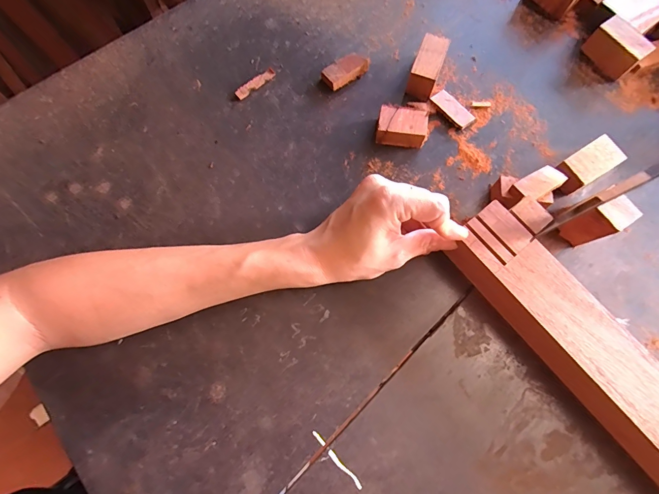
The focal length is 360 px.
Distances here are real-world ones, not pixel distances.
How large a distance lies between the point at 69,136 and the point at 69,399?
26.2 centimetres

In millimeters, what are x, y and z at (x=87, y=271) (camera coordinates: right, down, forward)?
(-186, 19, 274)

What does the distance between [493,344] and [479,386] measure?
0.040m

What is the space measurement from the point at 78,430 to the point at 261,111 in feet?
1.137

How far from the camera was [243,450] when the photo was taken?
30.4 centimetres

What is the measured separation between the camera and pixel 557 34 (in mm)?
412

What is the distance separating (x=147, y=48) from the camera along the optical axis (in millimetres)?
403

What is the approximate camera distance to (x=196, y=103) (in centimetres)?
38.9

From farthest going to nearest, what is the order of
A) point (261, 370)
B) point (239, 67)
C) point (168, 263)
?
point (239, 67), point (261, 370), point (168, 263)

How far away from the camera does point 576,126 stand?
0.377 meters

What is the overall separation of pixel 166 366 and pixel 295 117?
281 millimetres

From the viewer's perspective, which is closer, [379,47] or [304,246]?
[304,246]

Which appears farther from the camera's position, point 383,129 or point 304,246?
point 383,129

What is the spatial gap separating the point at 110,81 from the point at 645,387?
57.5 cm

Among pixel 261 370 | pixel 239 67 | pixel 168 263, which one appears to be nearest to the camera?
pixel 168 263

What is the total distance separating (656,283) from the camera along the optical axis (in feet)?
1.117

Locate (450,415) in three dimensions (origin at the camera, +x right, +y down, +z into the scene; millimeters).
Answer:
(106, 147, 311)

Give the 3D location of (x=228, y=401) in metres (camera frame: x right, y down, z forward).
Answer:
(-0.089, 0.137, 0.314)

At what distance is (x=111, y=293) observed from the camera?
27.0 cm

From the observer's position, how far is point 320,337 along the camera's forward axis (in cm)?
32.9

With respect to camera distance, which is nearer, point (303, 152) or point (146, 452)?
point (146, 452)

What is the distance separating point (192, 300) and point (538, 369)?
1.012 feet

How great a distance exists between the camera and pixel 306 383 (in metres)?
0.318
